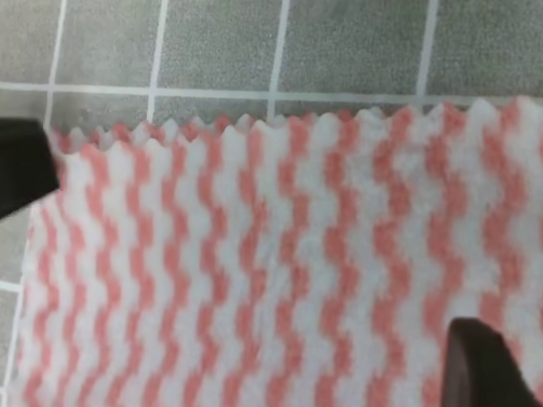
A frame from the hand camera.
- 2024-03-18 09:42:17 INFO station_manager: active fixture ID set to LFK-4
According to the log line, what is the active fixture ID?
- LFK-4
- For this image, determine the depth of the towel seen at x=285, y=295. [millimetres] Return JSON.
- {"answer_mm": 200}
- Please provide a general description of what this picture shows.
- The picture shows a white cloth with wavy pinkish-red stripes lying on a grey surface marked with a grid of white lines, with dark gripper parts visible at the left and lower right edges.
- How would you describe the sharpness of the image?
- Slightly soft and blurry
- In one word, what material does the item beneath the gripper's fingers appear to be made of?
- Fabric
